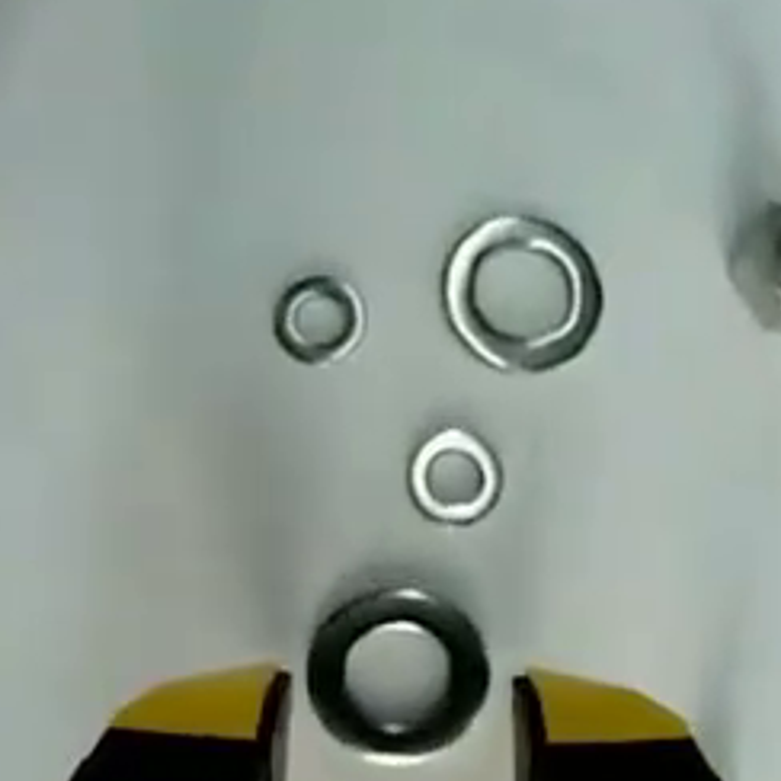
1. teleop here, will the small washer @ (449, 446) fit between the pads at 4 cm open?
Yes
